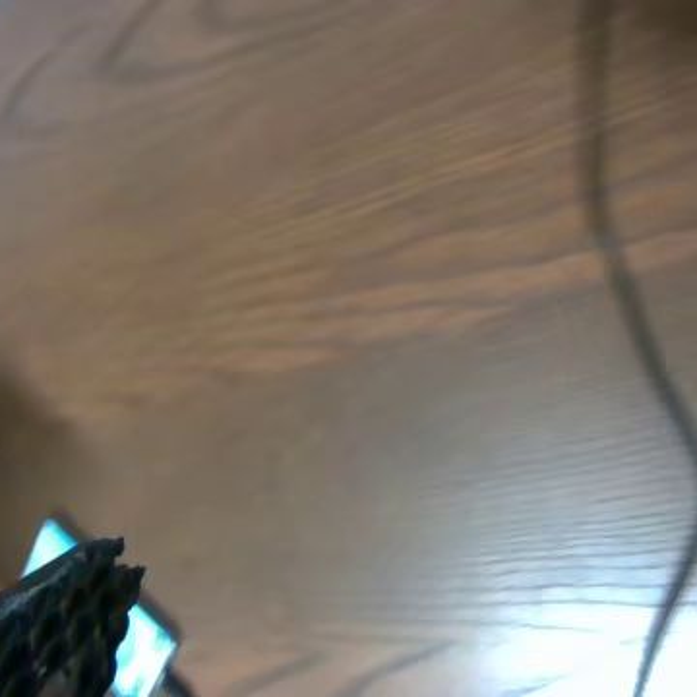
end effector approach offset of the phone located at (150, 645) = 24 centimetres
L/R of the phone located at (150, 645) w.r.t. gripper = left
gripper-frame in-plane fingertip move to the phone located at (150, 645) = left: 18 centimetres, down: 30 centimetres
